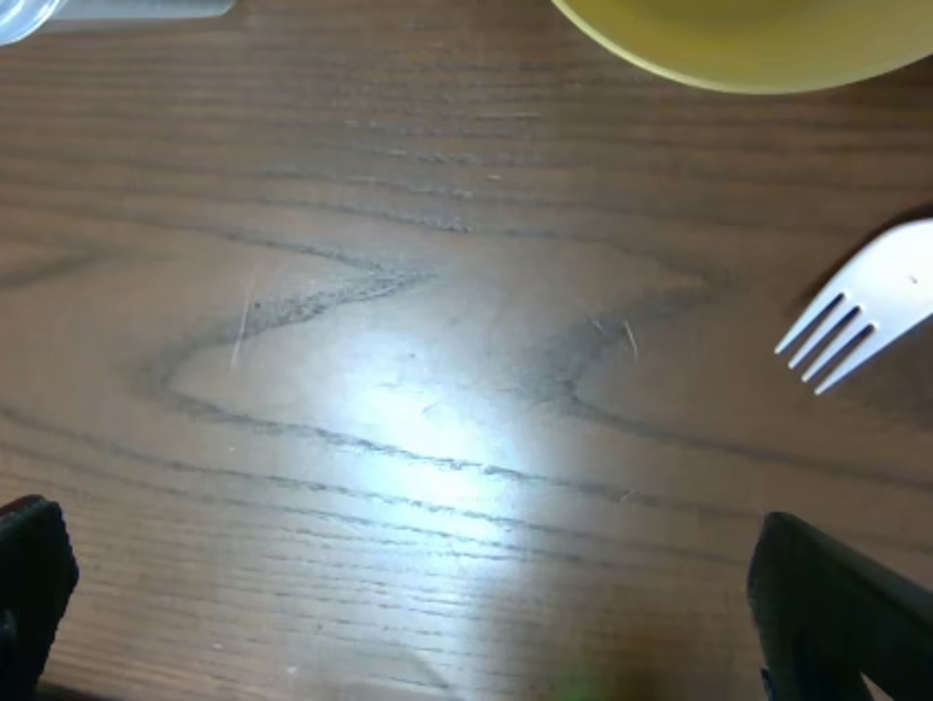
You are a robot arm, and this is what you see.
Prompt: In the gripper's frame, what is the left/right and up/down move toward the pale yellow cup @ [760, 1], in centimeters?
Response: It's 8.9 centimeters to the right and 6.6 centimeters up.

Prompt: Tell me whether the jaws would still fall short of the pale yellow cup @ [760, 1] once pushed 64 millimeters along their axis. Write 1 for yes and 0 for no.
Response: 1

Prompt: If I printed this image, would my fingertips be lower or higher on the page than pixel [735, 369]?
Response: The fingertips are lower in the image.

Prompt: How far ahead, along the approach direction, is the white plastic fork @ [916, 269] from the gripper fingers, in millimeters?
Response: Close to 101 millimeters.

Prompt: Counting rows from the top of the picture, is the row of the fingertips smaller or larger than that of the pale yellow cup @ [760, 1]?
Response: The row number is larger for the fingertips.

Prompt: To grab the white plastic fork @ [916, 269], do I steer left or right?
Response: right

